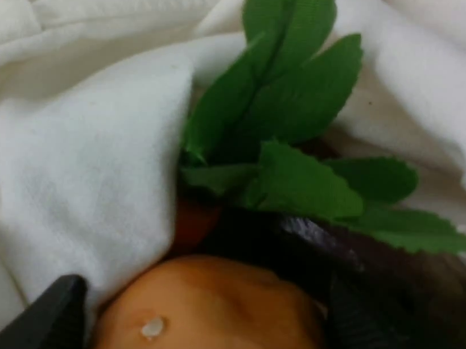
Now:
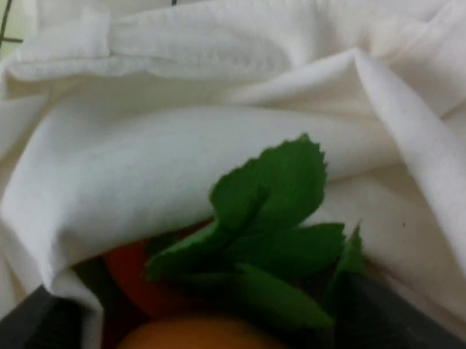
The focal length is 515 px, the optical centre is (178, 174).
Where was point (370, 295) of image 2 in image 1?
on the gripper
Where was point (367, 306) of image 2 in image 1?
on the gripper
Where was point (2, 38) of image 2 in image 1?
out of view
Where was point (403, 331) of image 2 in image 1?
on the gripper
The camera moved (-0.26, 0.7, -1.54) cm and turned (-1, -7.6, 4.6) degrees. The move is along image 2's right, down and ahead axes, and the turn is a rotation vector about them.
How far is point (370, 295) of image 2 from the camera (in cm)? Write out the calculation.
Match in image 1: it moves with the camera, so can't triangulate
Depth ≈ 9.5 cm
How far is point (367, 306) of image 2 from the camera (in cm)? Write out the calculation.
Match in image 1: it moves with the camera, so can't triangulate
Depth ≈ 9.4 cm
